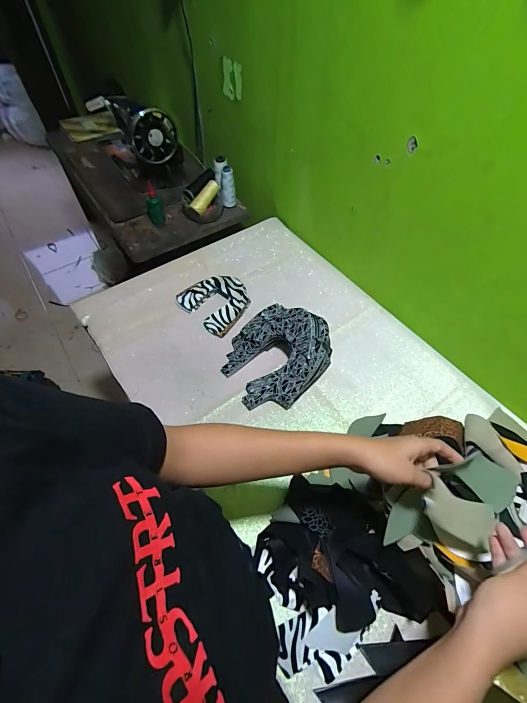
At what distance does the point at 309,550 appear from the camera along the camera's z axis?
47.3 centimetres

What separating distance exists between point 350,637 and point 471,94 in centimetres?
77.2

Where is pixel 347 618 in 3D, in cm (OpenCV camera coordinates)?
(11.5, 36.8, 45.6)

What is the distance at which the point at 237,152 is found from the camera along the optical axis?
102.4cm

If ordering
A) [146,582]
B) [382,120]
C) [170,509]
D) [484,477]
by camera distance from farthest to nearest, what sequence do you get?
1. [382,120]
2. [484,477]
3. [170,509]
4. [146,582]

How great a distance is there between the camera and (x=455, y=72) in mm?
469

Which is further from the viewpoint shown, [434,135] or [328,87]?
[328,87]

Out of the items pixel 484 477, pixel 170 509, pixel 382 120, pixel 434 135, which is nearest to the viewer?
pixel 170 509

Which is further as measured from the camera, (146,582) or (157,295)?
(157,295)

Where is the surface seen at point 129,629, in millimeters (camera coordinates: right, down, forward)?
(-72, 150, 179)

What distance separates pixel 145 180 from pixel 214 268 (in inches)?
16.47

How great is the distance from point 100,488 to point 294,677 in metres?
0.437

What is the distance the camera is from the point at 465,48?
0.444m

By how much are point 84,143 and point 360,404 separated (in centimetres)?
124.0

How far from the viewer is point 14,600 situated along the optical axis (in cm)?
15.1

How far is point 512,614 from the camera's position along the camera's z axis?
0.907 ft

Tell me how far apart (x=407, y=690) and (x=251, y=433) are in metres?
0.255

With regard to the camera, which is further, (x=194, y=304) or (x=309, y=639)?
(x=194, y=304)

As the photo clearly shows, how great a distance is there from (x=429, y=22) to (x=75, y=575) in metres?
0.717

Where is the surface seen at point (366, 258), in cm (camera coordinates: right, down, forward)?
(25.6, -23.1, 82.5)

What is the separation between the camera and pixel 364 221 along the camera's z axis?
0.752 meters

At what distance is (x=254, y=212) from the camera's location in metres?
1.065

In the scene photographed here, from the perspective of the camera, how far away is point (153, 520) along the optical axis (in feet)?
0.714
